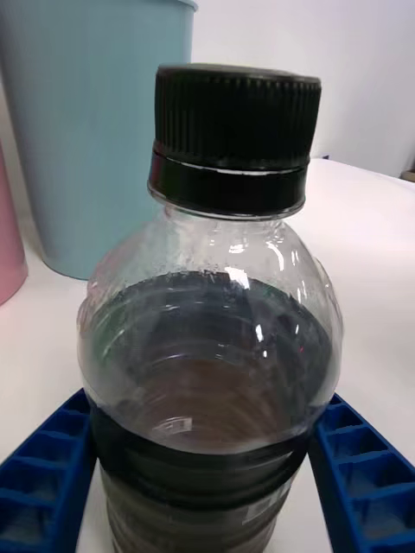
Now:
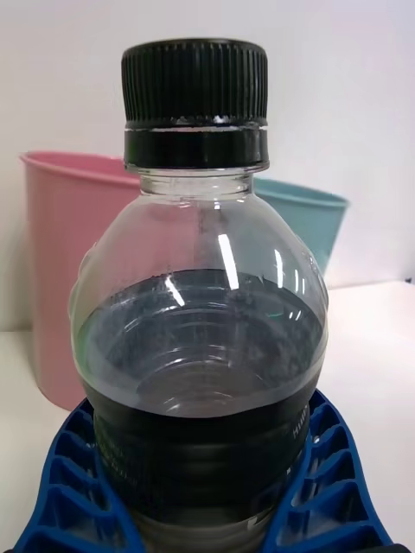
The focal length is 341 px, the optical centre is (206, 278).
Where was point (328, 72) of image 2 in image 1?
out of view
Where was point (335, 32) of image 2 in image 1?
out of view
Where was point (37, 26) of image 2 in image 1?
out of view
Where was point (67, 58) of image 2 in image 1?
out of view
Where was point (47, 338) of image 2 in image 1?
out of view
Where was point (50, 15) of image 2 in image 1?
out of view
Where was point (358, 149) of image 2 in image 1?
out of view
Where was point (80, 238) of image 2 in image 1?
out of view
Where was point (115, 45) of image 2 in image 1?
out of view
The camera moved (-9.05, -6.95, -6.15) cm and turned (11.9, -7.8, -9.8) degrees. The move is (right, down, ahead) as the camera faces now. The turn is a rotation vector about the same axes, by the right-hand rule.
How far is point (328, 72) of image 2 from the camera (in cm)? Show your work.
Same point in image 1: out of view, so can't triangulate
Depth by eye: about 48.9 cm
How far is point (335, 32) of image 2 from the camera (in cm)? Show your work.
Same point in image 1: out of view, so can't triangulate
Depth by eye: about 46.6 cm
